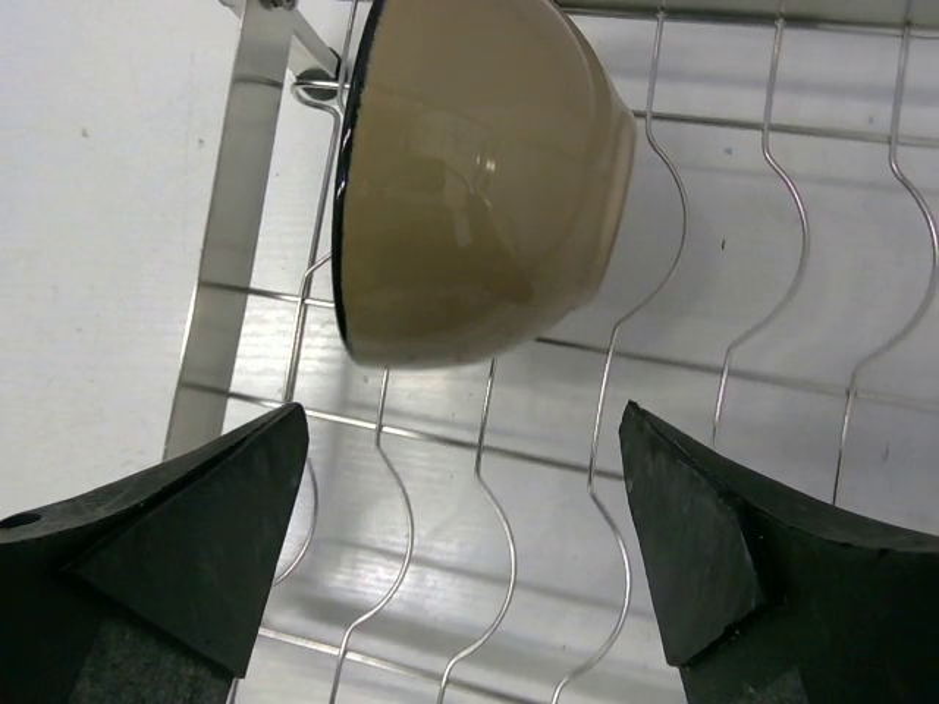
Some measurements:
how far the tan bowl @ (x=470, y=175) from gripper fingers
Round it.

0.06 meters

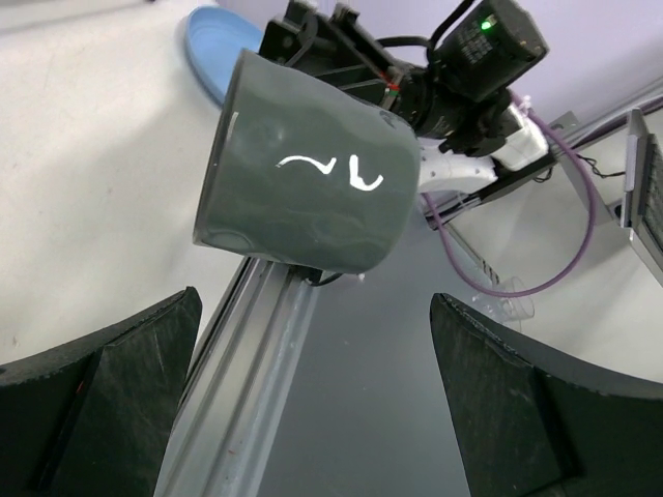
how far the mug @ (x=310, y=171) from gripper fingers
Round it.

0.05 meters

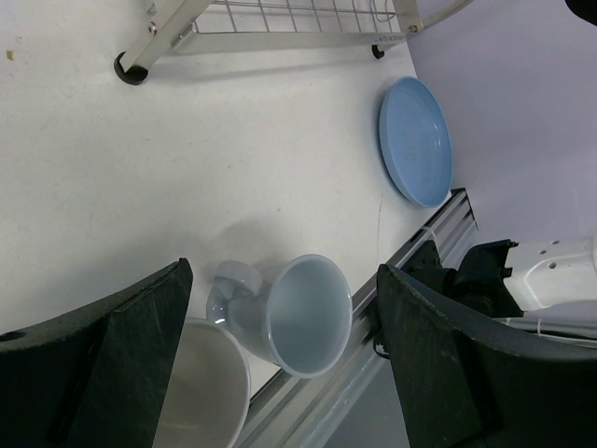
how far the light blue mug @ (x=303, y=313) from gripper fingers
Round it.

0.17 meters

